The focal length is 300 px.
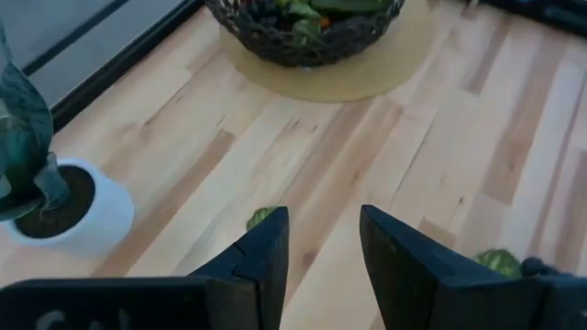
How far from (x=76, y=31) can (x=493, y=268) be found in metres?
2.141

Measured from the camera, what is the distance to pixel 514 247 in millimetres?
357

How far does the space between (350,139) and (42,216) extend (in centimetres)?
36.3

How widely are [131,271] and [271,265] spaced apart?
342mm

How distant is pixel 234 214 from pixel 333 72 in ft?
0.878

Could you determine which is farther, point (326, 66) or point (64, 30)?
point (64, 30)

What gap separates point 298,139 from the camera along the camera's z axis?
420 millimetres

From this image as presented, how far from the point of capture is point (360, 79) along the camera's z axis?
46.5 cm

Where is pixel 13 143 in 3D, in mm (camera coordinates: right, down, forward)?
(-203, -18, 211)

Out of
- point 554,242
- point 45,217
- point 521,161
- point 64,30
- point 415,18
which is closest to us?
point 45,217

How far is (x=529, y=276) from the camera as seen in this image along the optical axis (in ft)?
0.964

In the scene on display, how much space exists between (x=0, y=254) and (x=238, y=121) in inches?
12.87

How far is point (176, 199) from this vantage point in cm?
38.1

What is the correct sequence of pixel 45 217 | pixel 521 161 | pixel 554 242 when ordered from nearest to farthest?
pixel 45 217 → pixel 554 242 → pixel 521 161

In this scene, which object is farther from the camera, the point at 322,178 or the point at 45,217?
the point at 322,178

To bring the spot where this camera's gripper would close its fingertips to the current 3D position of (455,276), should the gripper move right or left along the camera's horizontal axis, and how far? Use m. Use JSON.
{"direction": "right", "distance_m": 0.021}

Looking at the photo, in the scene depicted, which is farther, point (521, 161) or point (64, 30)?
point (64, 30)

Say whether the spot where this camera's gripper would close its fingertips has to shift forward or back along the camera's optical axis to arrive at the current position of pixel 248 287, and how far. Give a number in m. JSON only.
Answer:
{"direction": "back", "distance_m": 0.056}

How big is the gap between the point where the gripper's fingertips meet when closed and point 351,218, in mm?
272

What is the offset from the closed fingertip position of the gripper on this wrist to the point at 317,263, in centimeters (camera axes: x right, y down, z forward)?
(1.5, 9.3, 23.9)

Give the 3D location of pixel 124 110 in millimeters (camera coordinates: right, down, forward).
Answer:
(-256, -86, 439)

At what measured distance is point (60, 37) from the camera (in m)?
1.618

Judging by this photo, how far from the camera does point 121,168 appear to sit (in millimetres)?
399

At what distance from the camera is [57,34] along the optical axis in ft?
5.316

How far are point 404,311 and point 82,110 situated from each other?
20.36 inches

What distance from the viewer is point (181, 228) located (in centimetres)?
36.4

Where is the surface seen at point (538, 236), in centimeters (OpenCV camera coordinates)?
(29.9, 8.5, 36.2)
